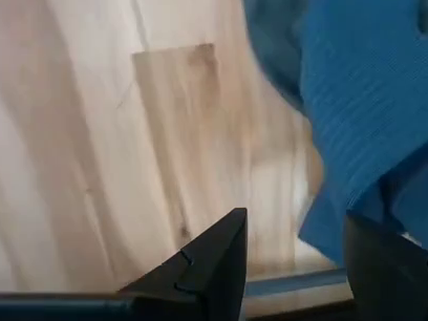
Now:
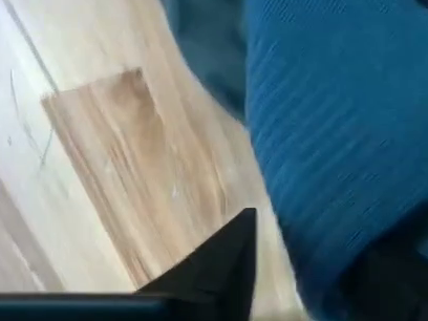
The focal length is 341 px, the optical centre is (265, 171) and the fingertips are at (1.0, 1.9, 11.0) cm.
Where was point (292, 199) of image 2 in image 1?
[338, 141]
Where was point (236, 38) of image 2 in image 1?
[289, 35]
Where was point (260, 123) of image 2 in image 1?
[312, 84]
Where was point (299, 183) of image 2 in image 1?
[345, 130]
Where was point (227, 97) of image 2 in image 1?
[275, 74]
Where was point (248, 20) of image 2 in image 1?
[307, 21]
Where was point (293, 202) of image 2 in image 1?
[339, 144]
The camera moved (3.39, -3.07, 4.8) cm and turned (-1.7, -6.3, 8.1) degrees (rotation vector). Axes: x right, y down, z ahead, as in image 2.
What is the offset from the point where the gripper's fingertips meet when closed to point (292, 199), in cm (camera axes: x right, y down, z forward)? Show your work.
Match in image 1: (338, 141)
Lens distortion: small
Corrected for the turn = (338, 141) rotated by (1.7, 6.3, -8.1) degrees = (373, 117)
Parallax in y = 117 - 199 = -82 px
Pixels from centre = 117 - 171 = -54 px
Depth = (focal length · move down - pixels from centre · move ahead) / parallax = (341 · (-3.07) - (-54) · 4.8) / (-82) = (-1046.87 - (-259.2)) / (-82) = -787.67 / (-82) = 9.6 cm
Right of the camera = (x - centre x) · depth / focal length = (292 - 265) · 9.6 / 341 = 0.8 cm
Down from the camera = (y - centre y) · depth / focal length = (199 - 171) · 9.6 / 341 = 0.8 cm
From the fingertips = (right, down, depth) - fingertips = (0.8, 0.8, 9.6) - (1.0, 1.9, 11.0) = (-0.2, -1.1, -1.4) cm
If I closed now, would that point be between the fingertips? maybe
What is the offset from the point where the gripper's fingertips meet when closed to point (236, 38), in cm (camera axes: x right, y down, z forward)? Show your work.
Match in image 1: (289, 35)
Lens distortion: small
Corrected for the turn = (289, 35) rotated by (1.7, 6.3, -8.1) degrees = (307, 17)
Parallax in x = 307 - 236 = 71 px
Pixels from centre = 307 - 265 = 42 px
Depth = (focal length · move right - pixels from centre · move ahead) / parallax = (341 · 3.39 - 42 · 4.8) / 71 = (1155.99 - 201.6) / 71 = 954.39 / 71 = 13.4 cm
Right of the camera = (x - centre x) · depth / focal length = (236 - 265) · 13.4 / 341 = -1.1 cm
Down from the camera = (y - centre y) · depth / focal length = (38 - 171) · 13.4 / 341 = -5.2 cm
From the fingertips = (right, down, depth) - fingertips = (-1.1, -5.2, 13.4) - (1.0, 1.9, 11.0) = (-2.1, -7.1, 2.4) cm
If I closed now, would that point be between the fingertips? no
